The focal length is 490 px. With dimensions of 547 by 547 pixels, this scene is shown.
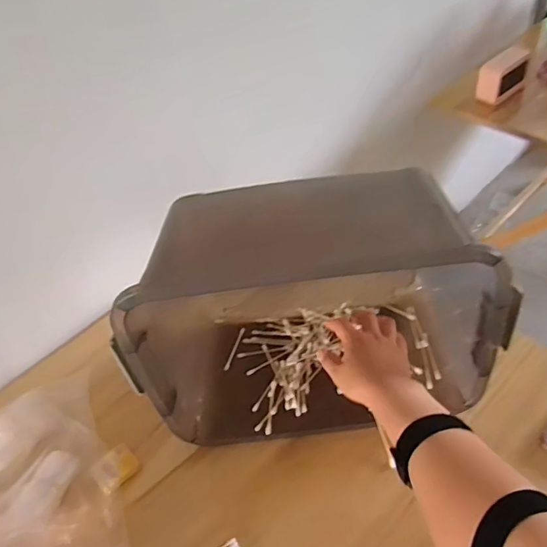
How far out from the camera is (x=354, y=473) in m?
0.528

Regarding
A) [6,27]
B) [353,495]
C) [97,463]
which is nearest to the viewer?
[353,495]

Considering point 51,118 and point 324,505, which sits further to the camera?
point 51,118

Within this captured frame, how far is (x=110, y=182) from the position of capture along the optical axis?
814 mm

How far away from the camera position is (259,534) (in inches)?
20.12

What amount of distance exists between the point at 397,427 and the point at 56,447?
41.1 cm

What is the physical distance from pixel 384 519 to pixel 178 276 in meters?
0.332

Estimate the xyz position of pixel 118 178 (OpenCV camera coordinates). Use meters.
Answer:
(-0.237, -0.143, 0.819)

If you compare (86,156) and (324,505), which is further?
(86,156)

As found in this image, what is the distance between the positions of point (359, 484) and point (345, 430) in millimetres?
63

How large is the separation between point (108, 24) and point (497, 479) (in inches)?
31.01

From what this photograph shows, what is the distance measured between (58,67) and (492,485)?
30.33 inches

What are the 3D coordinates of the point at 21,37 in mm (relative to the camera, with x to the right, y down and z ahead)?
(-331, -310, 734)

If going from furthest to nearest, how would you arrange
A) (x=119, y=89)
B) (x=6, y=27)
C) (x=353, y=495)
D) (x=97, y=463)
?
1. (x=119, y=89)
2. (x=6, y=27)
3. (x=97, y=463)
4. (x=353, y=495)

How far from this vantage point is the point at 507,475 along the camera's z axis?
1.050ft

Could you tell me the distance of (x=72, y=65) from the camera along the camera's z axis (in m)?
0.772

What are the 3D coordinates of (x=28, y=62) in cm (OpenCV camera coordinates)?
(-32.8, -28.2, 74.3)

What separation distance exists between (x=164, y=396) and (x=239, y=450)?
0.369 ft

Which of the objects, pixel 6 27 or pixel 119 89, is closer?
pixel 6 27

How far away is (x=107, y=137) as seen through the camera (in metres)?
0.809

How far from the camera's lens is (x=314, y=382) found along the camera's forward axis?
2.006 ft

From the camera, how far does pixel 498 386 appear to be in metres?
0.567

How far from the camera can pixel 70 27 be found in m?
0.764
